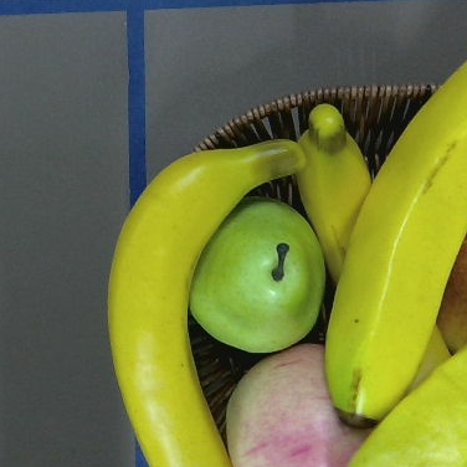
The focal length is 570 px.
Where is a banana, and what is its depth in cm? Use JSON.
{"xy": [431, 183], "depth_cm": 24.6}
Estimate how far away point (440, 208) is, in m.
0.247
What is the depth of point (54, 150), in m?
0.341
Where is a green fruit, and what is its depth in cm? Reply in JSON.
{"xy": [257, 285], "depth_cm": 25.7}
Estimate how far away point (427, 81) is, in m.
0.316
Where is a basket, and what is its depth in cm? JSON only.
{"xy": [376, 111], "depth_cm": 28.6}
